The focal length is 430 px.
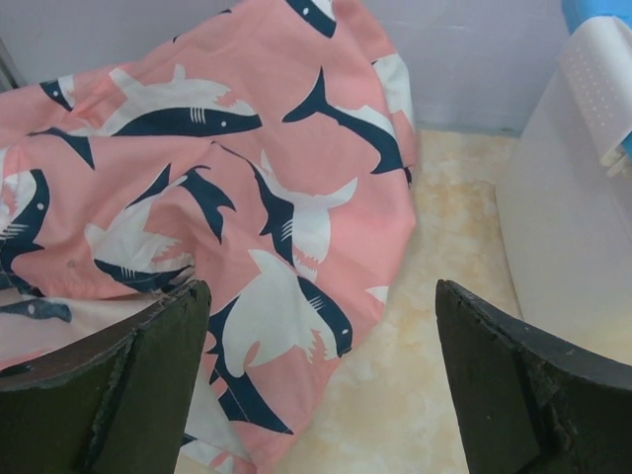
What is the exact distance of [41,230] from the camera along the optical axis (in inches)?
9.86

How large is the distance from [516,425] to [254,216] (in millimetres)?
237

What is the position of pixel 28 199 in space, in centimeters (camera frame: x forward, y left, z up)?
(25.0, 16.9, 2.2)

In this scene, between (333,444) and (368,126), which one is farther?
(368,126)

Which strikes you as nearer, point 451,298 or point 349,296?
point 451,298

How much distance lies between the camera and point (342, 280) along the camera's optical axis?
11.92 inches

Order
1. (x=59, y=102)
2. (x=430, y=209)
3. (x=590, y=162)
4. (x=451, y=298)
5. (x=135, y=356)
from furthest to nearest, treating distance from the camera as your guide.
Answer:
(x=430, y=209) > (x=59, y=102) > (x=590, y=162) > (x=451, y=298) > (x=135, y=356)

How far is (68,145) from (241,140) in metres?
0.122

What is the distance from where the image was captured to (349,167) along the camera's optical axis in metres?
0.326

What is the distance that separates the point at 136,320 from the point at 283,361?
167 mm

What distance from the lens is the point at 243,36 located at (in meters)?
0.309

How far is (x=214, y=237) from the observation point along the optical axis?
247 mm

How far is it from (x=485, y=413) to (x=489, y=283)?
0.868 ft

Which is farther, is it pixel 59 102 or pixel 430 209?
pixel 430 209

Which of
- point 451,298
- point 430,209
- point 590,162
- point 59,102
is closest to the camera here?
point 451,298

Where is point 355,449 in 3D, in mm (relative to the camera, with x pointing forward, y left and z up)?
(273, -26, -137)

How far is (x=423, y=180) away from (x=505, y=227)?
86mm

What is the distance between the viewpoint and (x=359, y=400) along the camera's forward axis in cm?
29.1

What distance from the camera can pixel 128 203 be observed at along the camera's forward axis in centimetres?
25.9

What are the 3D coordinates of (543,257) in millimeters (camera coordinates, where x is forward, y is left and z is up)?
(304, -164, -15)

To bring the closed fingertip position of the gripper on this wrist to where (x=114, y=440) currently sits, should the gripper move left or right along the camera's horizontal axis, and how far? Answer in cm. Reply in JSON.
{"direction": "left", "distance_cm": 4.0}

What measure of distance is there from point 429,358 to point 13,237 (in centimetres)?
27.6

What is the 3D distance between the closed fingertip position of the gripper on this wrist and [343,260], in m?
0.156

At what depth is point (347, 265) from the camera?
11.97 inches

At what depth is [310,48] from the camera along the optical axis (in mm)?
317

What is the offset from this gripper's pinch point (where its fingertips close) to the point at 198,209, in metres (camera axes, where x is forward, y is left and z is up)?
(0.095, 0.069, 0.035)

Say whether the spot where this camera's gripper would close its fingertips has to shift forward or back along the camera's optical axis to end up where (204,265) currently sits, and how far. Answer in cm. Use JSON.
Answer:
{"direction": "forward", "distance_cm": 10.8}
